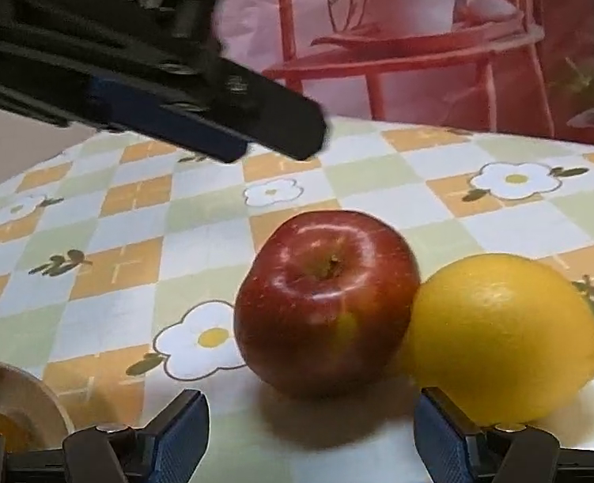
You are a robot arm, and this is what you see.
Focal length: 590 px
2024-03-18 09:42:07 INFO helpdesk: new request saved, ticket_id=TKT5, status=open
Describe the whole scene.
A red apple and a yellow lemon sit side by side on a tablecloth with orange, green and white checks and white flowers. Dark gripper parts show at the top left and along the bottom, and part of a round, light-colored dish is at the lower left. Behind the table is a reddish backdrop with a picture of a chair on it.
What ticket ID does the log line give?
The ticket ID in the log line is TKT5.
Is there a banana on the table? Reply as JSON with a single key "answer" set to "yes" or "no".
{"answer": "no"}
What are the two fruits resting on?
a checkered, flowered tablecloth
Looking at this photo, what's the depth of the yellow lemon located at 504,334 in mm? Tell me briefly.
About 156 millimetres.
